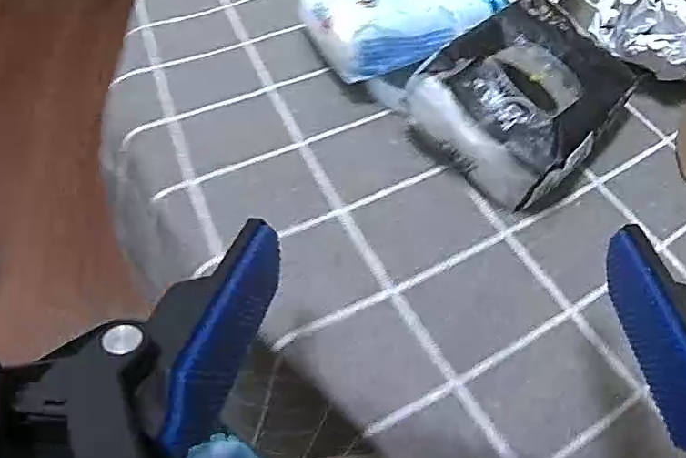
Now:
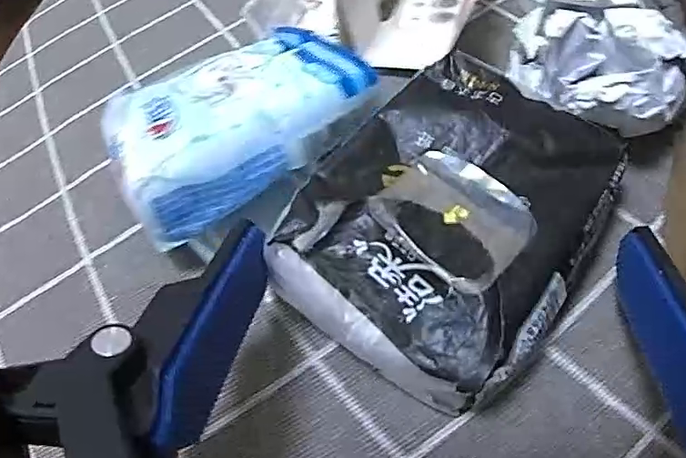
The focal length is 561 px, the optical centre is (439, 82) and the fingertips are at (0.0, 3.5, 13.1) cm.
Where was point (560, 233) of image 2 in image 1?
[597, 105]
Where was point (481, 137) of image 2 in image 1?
[555, 44]
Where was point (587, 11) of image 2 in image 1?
out of view
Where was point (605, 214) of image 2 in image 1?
[622, 110]
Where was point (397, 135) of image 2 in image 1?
[504, 30]
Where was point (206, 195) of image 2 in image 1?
[396, 47]
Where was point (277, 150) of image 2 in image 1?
[450, 31]
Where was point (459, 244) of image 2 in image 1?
[538, 92]
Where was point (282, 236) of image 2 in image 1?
[431, 69]
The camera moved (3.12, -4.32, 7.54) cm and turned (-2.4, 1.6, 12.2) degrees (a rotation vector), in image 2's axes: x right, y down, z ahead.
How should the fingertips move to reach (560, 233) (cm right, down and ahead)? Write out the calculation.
Same point in image 1: (597, 105)
Lens distortion: small
With the camera's turn undone = (597, 105) rotated by (2.4, -1.6, -12.2) degrees = (579, 50)
Disparity in y = 50 - 233 = -183 px
Pixels from centre = 50 - 82 = -32 px
Depth = (focal length * move down - pixels from centre * move ahead) / disparity = (561 * (-4.32) - (-32) * 7.54) / (-183) = (-2423.52 - (-241.28)) / (-183) = -2182.24 / (-183) = 11.9 cm
Right of the camera ~ 2.7 cm
Down from the camera ~ 3.3 cm
Offset = (right, down, depth) - fingertips = (2.7, 3.3, 11.9) - (0.0, 3.5, 13.1) = (2.7, -0.2, -1.2) cm
Would closing now pinch that exact spot? maybe
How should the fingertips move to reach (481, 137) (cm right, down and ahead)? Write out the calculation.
Same point in image 1: (555, 44)
Lens distortion: small
With the camera's turn undone = (555, 44) rotated by (2.4, -1.6, -12.2) degrees = (526, -1)
Disparity in y = -1 - 137 = -138 px
Pixels from centre = -1 - 82 = -83 px
Depth = (focal length * move down - pixels from centre * move ahead) / disparity = (561 * (-4.32) - (-83) * 7.54) / (-138) = (-2423.52 - (-625.82)) / (-138) = -1797.7 / (-138) = 13.0 cm
Right of the camera = (x - centre x) * depth / focal length = (481 - 439) * 13.0 / 561 = 1.0 cm
Down from the camera = (y - centre y) * depth / focal length = (137 - 82) * 13.0 / 561 = 1.3 cm
Offset = (right, down, depth) - fingertips = (1.0, 1.3, 13.0) - (0.0, 3.5, 13.1) = (1.0, -2.2, -0.1) cm
Would closing now pinch that exact spot? no
